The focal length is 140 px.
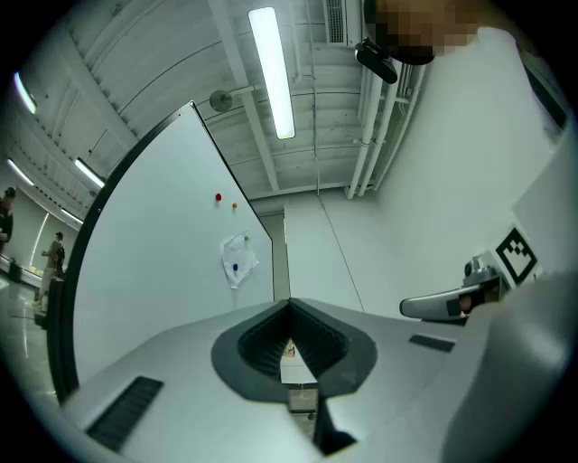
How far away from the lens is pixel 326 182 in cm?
226.0

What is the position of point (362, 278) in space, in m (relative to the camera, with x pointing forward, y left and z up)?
(1.611, -0.965, -0.622)

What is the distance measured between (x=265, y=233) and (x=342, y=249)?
3.892ft

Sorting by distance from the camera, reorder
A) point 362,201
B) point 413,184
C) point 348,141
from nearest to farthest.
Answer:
point 413,184 < point 348,141 < point 362,201

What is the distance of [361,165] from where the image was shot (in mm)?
1526

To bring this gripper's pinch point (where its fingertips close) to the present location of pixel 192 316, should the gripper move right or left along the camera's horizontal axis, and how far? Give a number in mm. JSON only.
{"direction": "left", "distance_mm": 257}

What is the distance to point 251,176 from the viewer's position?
206.3cm

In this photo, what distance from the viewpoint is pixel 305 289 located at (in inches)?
65.21

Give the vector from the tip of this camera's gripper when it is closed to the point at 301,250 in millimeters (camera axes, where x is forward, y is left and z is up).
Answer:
(1777, -162, -230)

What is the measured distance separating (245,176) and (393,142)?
216.5 cm

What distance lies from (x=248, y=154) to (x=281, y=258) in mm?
1584

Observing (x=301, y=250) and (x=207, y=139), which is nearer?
(x=207, y=139)

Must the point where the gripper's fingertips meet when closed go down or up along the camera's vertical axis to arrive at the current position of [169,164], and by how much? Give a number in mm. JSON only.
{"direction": "up", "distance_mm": 222}

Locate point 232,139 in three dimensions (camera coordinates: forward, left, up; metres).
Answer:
(1.476, 0.719, 1.161)

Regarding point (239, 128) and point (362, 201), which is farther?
point (362, 201)

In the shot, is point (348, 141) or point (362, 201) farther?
point (362, 201)

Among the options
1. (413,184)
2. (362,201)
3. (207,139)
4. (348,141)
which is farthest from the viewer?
(362,201)

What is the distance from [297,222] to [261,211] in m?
0.738

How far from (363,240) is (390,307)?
1.001 metres

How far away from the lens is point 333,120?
1339 mm

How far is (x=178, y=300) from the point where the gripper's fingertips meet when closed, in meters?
0.320

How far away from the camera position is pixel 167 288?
0.740 ft

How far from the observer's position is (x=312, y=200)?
7.314 ft

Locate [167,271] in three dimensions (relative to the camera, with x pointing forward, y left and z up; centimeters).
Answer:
(23.7, 27.0, -9.1)

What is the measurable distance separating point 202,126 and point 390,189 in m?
2.308

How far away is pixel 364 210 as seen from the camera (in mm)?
2032

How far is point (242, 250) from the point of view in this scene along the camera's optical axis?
64.6 centimetres
